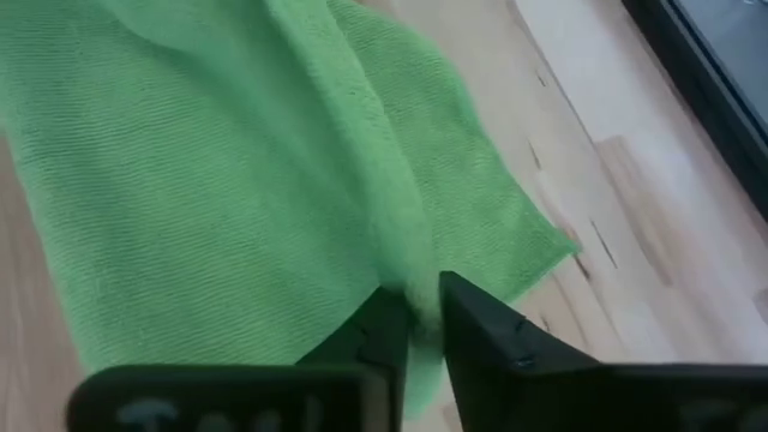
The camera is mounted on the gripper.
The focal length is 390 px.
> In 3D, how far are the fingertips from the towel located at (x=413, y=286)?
about 1.8 cm
